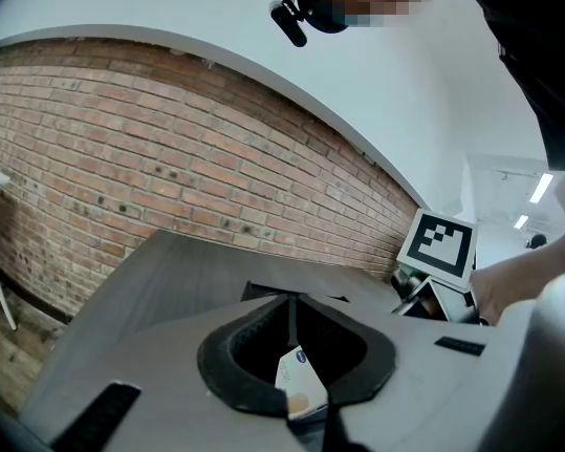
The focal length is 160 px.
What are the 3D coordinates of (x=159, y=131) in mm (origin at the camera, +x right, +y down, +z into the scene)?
(-452, -335, 442)

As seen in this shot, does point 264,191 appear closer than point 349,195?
Yes

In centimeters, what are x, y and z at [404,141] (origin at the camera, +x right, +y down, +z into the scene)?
(72.7, -50.7, 72.2)

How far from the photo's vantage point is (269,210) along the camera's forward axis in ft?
2.249

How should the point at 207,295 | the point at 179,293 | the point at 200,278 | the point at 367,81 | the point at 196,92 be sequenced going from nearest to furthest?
1. the point at 179,293
2. the point at 207,295
3. the point at 200,278
4. the point at 196,92
5. the point at 367,81

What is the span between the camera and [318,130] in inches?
26.23

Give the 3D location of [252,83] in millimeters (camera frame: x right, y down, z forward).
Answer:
(-132, -579, 503)

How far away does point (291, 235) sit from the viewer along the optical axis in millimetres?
760

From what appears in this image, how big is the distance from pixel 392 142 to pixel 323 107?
0.473 meters

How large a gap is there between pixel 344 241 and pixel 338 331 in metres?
0.908

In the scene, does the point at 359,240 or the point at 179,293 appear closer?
the point at 179,293

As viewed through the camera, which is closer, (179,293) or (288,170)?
(179,293)

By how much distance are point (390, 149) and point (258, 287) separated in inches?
36.07

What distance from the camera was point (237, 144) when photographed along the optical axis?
0.563 m

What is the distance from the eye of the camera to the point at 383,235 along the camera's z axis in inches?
41.72

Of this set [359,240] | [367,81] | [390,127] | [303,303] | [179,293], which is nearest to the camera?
[303,303]

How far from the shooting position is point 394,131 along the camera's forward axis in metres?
0.676

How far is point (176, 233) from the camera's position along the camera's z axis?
56.3 cm

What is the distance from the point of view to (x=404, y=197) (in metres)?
1.065

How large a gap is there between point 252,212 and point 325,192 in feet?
1.248

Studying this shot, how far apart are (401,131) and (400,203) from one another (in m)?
0.585

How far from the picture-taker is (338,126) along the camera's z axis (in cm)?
61.3

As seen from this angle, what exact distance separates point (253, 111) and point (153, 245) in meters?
0.603
